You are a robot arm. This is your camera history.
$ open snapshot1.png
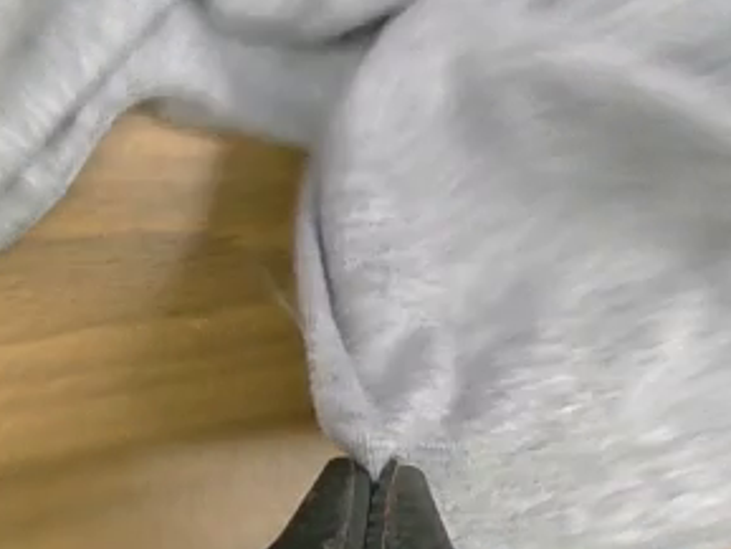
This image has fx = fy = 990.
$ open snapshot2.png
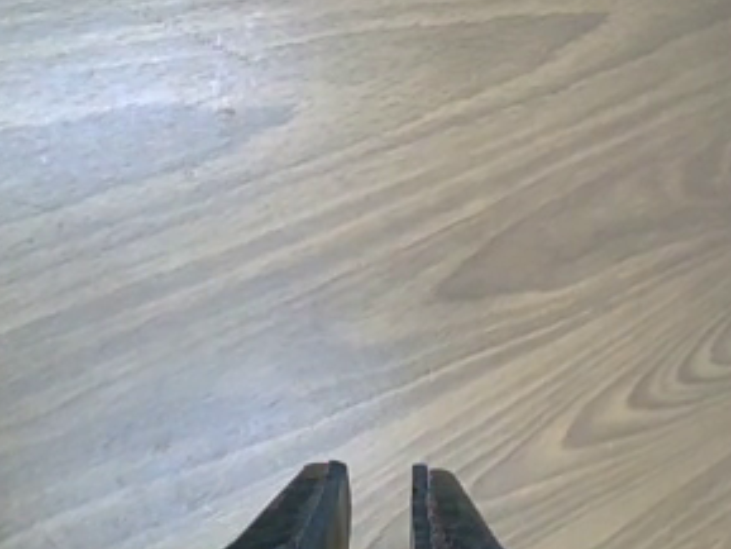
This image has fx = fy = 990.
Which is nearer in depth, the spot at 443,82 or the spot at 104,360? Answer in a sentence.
Pretty sure it's the spot at 104,360.

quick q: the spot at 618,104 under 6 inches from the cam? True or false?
False

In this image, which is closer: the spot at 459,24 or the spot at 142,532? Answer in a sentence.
The spot at 142,532 is closest.

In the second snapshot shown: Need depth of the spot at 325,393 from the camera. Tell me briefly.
Approximately 11.1 inches.

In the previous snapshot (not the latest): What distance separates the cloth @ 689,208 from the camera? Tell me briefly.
Estimated at 7.6 inches.

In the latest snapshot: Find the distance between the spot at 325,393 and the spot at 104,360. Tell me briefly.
About 2.5 inches apart.

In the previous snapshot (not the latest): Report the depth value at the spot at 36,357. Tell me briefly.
Roughly 7.7 inches from the viewpoint.

